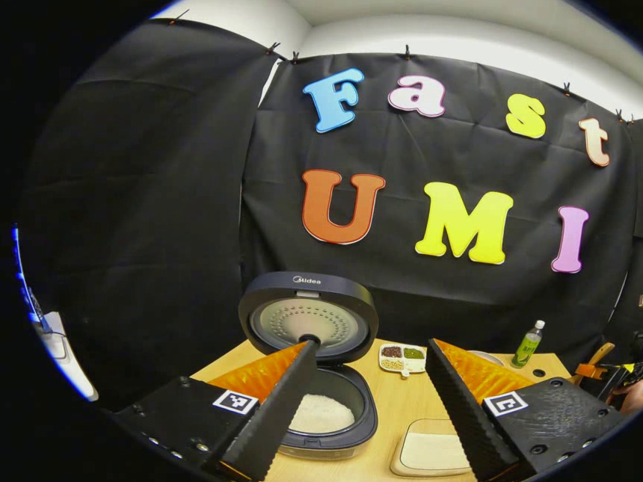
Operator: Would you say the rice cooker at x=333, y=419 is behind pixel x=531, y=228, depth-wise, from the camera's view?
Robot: No
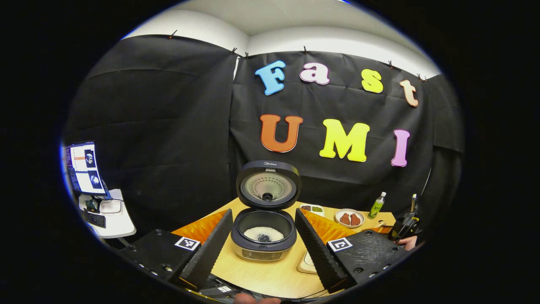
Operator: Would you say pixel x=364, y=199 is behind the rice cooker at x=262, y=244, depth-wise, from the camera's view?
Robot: Yes
